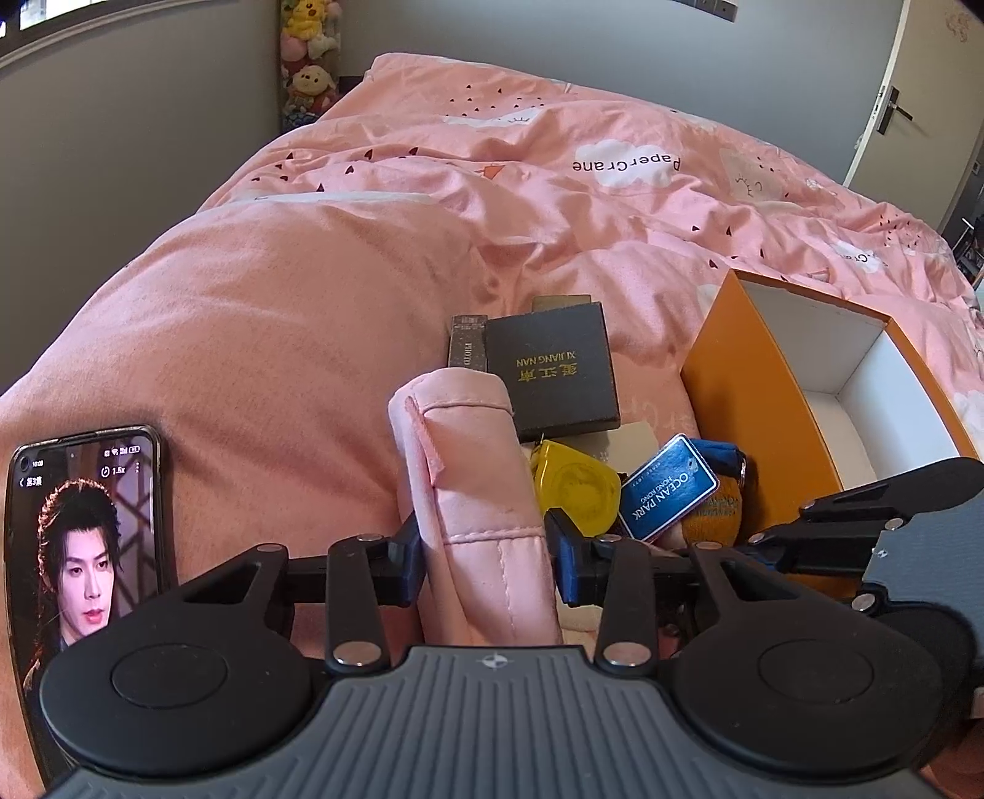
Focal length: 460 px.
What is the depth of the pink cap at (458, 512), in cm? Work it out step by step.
True size ≈ 3.5 cm
Edges: (416, 519), (536, 501)
Size in pixels = √((536 − 416)² + (519 − 501)²) = 121 px
Depth = focal length × true size / size in pixels = 460 × 3.5 / 121 = 13.3 cm
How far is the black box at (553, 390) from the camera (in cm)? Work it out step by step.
True size ≈ 7.8 cm
Edges: (540, 311), (561, 436)
Size in pixels = √((561 − 540)² + (436 − 311)²) = 127 px
Depth = focal length × true size / size in pixels = 460 × 7.8 / 127 = 28.3 cm
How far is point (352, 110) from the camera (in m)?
0.720
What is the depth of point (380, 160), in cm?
48.1
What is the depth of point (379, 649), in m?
0.062
